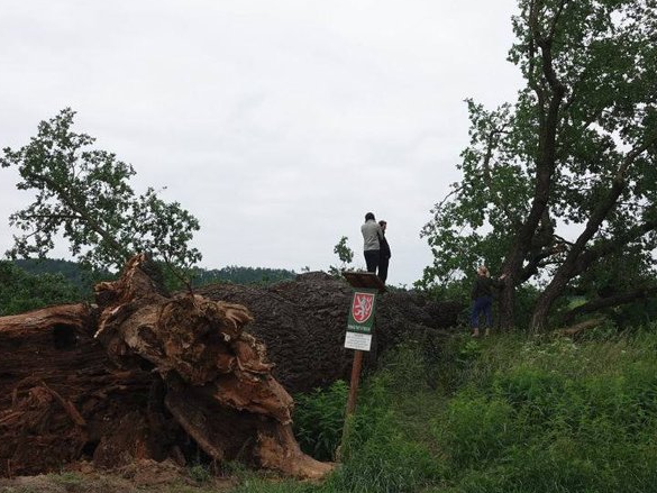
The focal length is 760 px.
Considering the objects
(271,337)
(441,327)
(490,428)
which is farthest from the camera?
(441,327)

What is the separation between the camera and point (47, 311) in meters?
10.1

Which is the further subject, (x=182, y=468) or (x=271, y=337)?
(x=271, y=337)

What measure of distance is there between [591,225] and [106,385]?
33.6 ft

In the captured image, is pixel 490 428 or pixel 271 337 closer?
pixel 490 428

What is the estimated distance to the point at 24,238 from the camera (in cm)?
1677

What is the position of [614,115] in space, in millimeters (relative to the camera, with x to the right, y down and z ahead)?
(6030, -2765, 15795)

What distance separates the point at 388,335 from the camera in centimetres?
1245

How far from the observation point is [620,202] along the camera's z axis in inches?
627

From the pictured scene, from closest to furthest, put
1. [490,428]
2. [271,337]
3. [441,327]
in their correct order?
[490,428]
[271,337]
[441,327]

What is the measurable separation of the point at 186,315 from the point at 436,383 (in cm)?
432

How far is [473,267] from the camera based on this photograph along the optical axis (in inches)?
630

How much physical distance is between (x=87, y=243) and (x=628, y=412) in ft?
41.7

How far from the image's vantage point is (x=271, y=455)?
828 centimetres

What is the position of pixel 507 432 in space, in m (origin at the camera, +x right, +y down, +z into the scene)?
(1.80, 1.88, 7.72)

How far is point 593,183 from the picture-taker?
53.0ft

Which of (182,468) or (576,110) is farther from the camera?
(576,110)

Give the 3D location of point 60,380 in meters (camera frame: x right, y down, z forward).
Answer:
(-3.29, 1.63, 9.48)

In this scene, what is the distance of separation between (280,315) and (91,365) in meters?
2.73

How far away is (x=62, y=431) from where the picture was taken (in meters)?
8.55

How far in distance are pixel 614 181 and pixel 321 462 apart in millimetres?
9225

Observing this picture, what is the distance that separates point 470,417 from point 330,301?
4375 mm

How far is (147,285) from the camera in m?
9.16
